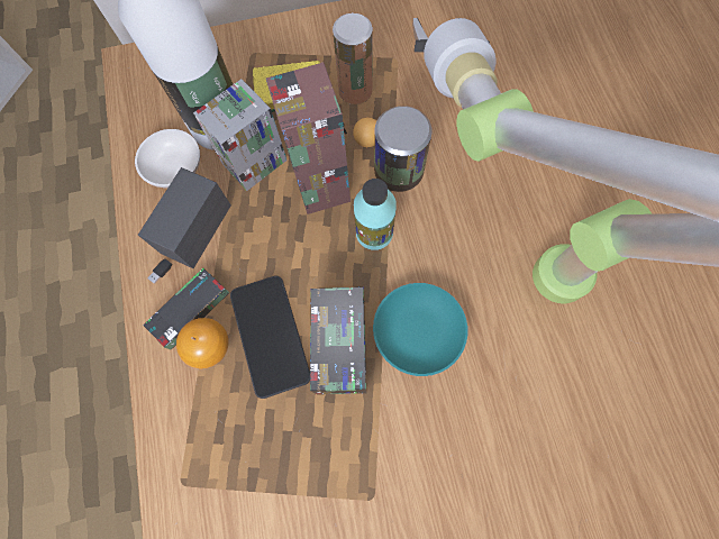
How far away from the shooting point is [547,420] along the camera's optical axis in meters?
0.622

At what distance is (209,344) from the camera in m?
0.606

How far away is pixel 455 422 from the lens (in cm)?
62.4

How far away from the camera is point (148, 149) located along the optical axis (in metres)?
0.737

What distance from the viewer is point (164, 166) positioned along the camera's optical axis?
29.24 inches

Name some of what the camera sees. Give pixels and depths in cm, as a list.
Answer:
- bottle (374, 215): 59.8 cm
- box (337, 340): 58.3 cm
- bowl (420, 329): 65.7 cm
- block (185, 218): 63.8 cm

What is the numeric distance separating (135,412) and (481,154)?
53.6 cm

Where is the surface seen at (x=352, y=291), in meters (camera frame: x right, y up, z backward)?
(-0.009, -0.027, -0.601)

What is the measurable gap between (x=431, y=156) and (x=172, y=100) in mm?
374

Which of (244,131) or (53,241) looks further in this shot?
(53,241)

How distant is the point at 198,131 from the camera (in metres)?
0.710

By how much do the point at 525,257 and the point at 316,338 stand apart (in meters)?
0.319

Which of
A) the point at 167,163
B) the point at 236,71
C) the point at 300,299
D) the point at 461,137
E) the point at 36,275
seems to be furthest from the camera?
the point at 36,275

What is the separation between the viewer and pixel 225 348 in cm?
62.5

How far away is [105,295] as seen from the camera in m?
1.369

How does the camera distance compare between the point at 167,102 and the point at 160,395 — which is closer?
the point at 160,395

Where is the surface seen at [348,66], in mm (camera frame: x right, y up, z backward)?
(-15, 285, -688)

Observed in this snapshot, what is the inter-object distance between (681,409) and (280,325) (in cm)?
52.6
